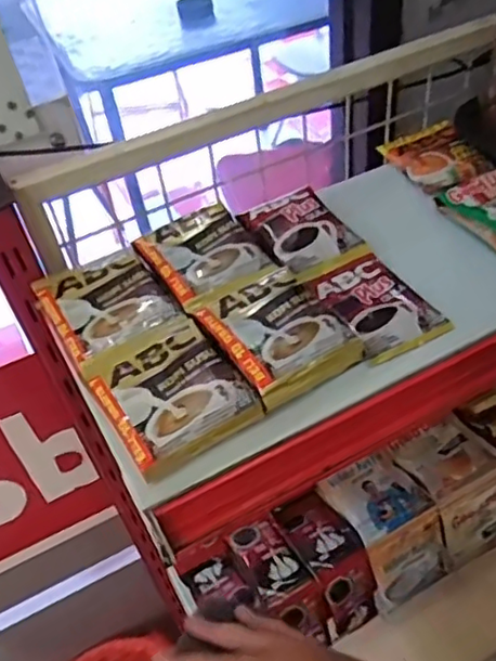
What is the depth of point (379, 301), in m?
0.490
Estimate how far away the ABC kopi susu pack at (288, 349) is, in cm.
46.9
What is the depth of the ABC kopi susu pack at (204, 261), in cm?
52.4
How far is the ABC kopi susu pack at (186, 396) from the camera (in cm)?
44.0
